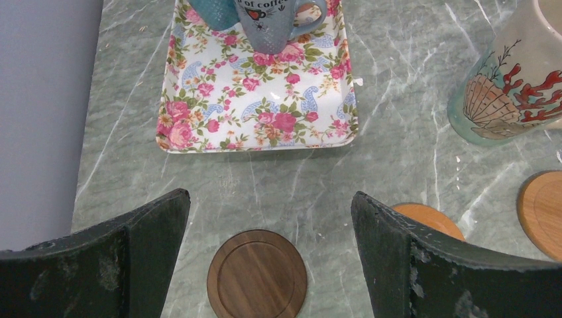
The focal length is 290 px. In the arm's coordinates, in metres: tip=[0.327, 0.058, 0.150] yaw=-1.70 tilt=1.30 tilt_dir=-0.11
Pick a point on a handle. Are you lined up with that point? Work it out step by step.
Handle: at (299, 30)
Where the gripper would land, going straight down: (282, 234)
Gap right in the picture ≈ 0.019 m
Gap up in the picture ≈ 0.220 m
Picture right, in the arm's axes = (cos(yaw), sin(yaw)) = (cos(-1.70), sin(-1.70)) = (-0.129, -0.992)
Picture up, in the arm's axes = (-sin(yaw), cos(yaw)) = (0.992, -0.129)
Move = gap right * picture right + gap up * picture up = 0.019 * (-0.129, -0.992) + 0.220 * (0.992, -0.129) = (0.216, -0.047) m
Goal = tip + move = (0.327, 0.058) + (0.216, -0.047) = (0.543, 0.011) m
Distance to move = sqrt(0.216^2 + (-0.047)^2) = 0.221 m
Lined up (within 0.02 m)? 0.221 >= 0.02, so no
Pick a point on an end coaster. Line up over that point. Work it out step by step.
End coaster: at (256, 278)
Where the gripper would land, going straight down: (282, 234)
Gap right in the picture ≈ -0.023 m
Gap up in the picture ≈ -0.038 m
Picture right, in the arm's axes = (cos(yaw), sin(yaw)) = (cos(-1.70), sin(-1.70)) = (-0.129, -0.992)
Picture up, in the arm's axes = (-sin(yaw), cos(yaw)) = (0.992, -0.129)
Move = gap right * picture right + gap up * picture up = -0.023 * (-0.129, -0.992) + (-0.038) * (0.992, -0.129) = (-0.035, 0.028) m
Goal = tip + move = (0.327, 0.058) + (-0.035, 0.028) = (0.292, 0.086) m
Distance to move = sqrt((-0.035)^2 + 0.028^2) = 0.045 m
Lined up before the move (within 0.02 m)? 0.045 >= 0.02, so no
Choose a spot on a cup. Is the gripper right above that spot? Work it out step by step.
Cup: at (506, 101)
Where the gripper would land, going straight down: (282, 234)
Gap right in the picture ≈ 0.186 m
Gap up in the picture ≈ 0.095 m
Picture right, in the arm's axes = (cos(yaw), sin(yaw)) = (cos(-1.70), sin(-1.70)) = (-0.129, -0.992)
Picture up, in the arm's axes = (-sin(yaw), cos(yaw)) = (0.992, -0.129)
Move = gap right * picture right + gap up * picture up = 0.186 * (-0.129, -0.992) + 0.095 * (0.992, -0.129) = (0.070, -0.197) m
Goal = tip + move = (0.327, 0.058) + (0.070, -0.197) = (0.397, -0.139) m
Distance to move = sqrt(0.070^2 + (-0.197)^2) = 0.209 m
Lined up (within 0.02 m)? 0.209 >= 0.02, so no
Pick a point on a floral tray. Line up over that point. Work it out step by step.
Floral tray: at (250, 101)
Where the gripper would land, going straight down: (282, 234)
Gap right in the picture ≈ -0.037 m
Gap up in the picture ≈ 0.148 m
Picture right, in the arm's axes = (cos(yaw), sin(yaw)) = (cos(-1.70), sin(-1.70)) = (-0.129, -0.992)
Picture up, in the arm's axes = (-sin(yaw), cos(yaw)) = (0.992, -0.129)
Move = gap right * picture right + gap up * picture up = -0.037 * (-0.129, -0.992) + 0.148 * (0.992, -0.129) = (0.152, 0.018) m
Goal = tip + move = (0.327, 0.058) + (0.152, 0.018) = (0.479, 0.076) m
Distance to move = sqrt(0.152^2 + 0.018^2) = 0.153 m
Lined up before the move (within 0.02 m)? 0.153 >= 0.02, so no
